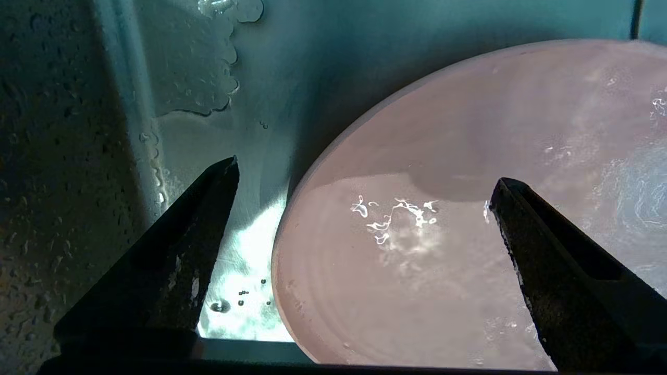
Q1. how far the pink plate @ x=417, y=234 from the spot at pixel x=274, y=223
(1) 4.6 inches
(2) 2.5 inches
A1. (2) 2.5 inches

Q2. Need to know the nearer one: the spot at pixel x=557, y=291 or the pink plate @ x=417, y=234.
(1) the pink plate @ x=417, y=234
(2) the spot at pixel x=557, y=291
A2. (2) the spot at pixel x=557, y=291

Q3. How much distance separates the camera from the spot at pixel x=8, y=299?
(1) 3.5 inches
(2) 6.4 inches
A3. (1) 3.5 inches

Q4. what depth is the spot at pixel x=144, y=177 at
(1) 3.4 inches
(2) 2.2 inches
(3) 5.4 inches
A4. (3) 5.4 inches

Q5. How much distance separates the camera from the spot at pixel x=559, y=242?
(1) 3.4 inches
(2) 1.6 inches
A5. (1) 3.4 inches

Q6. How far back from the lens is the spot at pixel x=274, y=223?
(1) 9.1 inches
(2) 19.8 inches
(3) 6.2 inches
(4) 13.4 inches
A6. (3) 6.2 inches

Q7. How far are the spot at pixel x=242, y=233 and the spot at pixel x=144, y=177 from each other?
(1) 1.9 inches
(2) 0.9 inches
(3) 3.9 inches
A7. (1) 1.9 inches

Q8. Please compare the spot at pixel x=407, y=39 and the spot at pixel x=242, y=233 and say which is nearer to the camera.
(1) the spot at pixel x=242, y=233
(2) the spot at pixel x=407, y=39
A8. (2) the spot at pixel x=407, y=39

